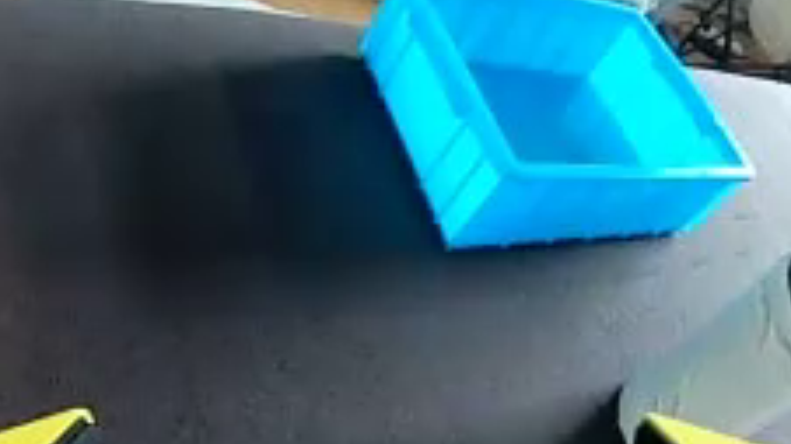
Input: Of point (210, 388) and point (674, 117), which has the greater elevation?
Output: point (674, 117)
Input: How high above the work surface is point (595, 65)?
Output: 2.2 cm
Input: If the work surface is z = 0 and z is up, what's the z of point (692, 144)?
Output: 4.9 cm
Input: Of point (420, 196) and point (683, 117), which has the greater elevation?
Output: point (683, 117)
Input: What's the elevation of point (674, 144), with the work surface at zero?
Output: 3.7 cm
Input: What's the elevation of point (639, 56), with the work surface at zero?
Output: 5.4 cm
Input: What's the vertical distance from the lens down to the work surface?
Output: 27.8 cm
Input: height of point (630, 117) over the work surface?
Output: 1.9 cm
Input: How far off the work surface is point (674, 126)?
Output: 4.5 cm
